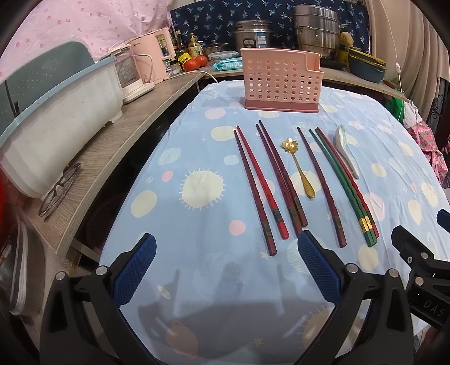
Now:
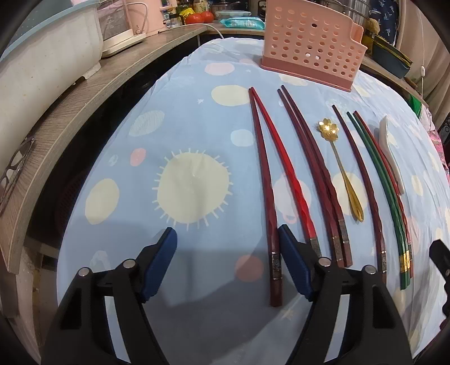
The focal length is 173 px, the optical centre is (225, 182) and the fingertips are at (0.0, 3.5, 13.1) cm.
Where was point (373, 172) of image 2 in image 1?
[328, 167]
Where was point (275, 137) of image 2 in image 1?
[251, 156]
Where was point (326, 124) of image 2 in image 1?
[288, 142]
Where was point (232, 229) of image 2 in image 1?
[226, 208]
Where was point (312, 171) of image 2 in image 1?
[276, 173]
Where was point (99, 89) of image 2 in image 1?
[131, 132]
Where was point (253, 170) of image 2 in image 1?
[239, 176]
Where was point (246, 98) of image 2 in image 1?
[234, 134]
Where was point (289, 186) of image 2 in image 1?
[260, 183]
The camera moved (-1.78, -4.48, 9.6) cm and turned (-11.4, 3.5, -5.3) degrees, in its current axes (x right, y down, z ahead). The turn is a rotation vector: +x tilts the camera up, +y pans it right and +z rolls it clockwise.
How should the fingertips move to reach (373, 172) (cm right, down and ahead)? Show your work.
Same point in image 1: (328, 167)
Lens distortion: too large to triangulate
Estimated depth: about 14.1 cm
Right of the camera: about 16.7 cm
Down from the camera: about -1.1 cm
Offset = (right, down, depth) - fingertips = (16.7, -1.1, 14.1) - (0.0, 3.5, 13.1) = (16.7, -4.6, 1.0) cm
Is that point where the fingertips would close? no
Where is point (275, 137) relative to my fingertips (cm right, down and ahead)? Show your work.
Same point in image 1: (251, 156)
Lens distortion: too large to triangulate
Estimated depth: about 16.1 cm
Right of the camera: about 4.9 cm
Down from the camera: about -4.4 cm
Offset = (right, down, depth) - fingertips = (4.9, -4.4, 16.1) - (0.0, 3.5, 13.1) = (4.9, -7.9, 3.0) cm
Is that point where the fingertips would close? no
